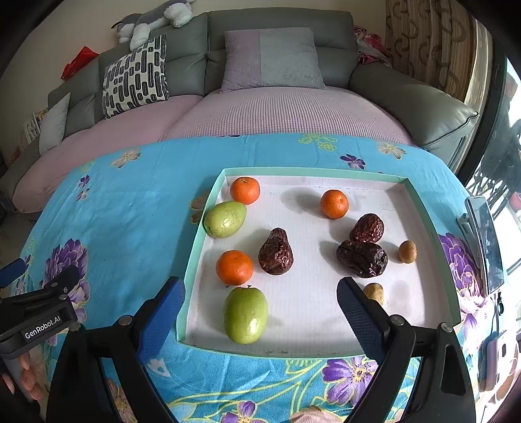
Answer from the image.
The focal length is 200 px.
Within the frame, could more equal-width items be lined up side by side to the right of the shallow tray seen at (x=420, y=208) than to its left? no
Which way should a virtual pan shift the view, right or left, so that the small tan round fruit seen at (x=374, y=292) drifts toward the edge? left
In this photo, which edge of the dark wrinkled date faces toward the small tan round fruit seen at (x=374, y=292): right or left? right
